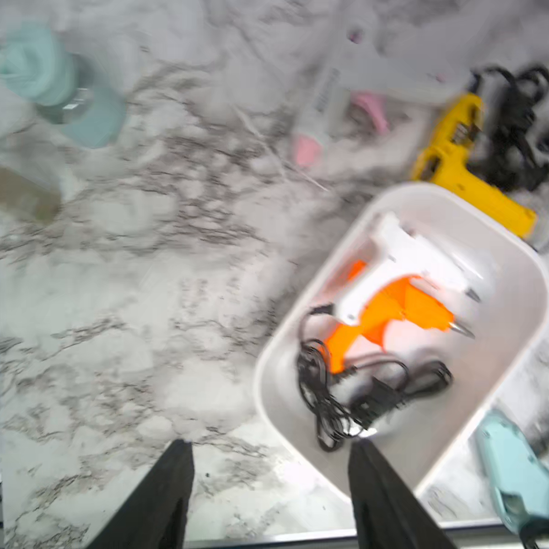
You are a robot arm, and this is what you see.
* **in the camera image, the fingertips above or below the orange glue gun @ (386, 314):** below
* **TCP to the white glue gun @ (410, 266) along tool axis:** 19.4 cm
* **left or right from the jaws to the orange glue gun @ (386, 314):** right
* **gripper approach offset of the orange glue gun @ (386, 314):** 18.5 cm
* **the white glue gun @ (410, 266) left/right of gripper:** right
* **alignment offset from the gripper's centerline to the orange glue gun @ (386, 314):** 11.6 cm to the right; 7.1 cm down
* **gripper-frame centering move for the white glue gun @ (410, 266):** 13.3 cm to the right; 2.8 cm down
